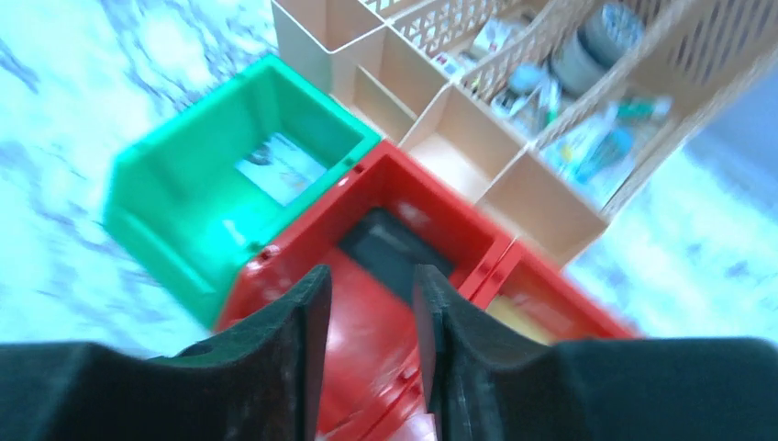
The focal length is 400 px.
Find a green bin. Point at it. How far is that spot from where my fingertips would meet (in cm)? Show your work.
Where the fingertips would meet: pixel (373, 272), depth ≈ 14.9 cm
Green bin: pixel (217, 181), depth ≈ 34.6 cm
Forward = object depth - fingertip depth = 34.6 - 14.9 = 19.7 cm
Right of the fingertips ≈ -14.5 cm
Down from the fingertips ≈ -5.5 cm
Distance = √(forward² + right² + down²) = √(19.7² + (-14.5)² + (-5.5)²) = 25.1 cm
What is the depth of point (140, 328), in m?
0.29
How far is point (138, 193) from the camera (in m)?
0.29
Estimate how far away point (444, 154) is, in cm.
36.0
